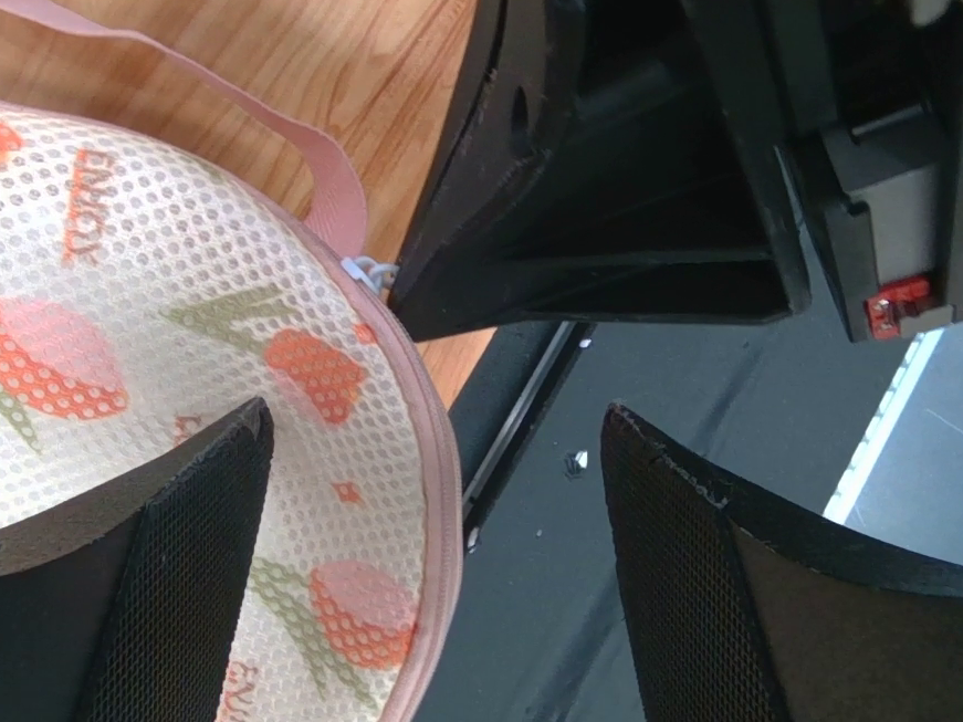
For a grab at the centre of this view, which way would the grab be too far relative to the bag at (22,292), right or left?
Right
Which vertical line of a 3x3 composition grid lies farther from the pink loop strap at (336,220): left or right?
Right
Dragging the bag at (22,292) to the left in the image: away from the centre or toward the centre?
Away from the centre
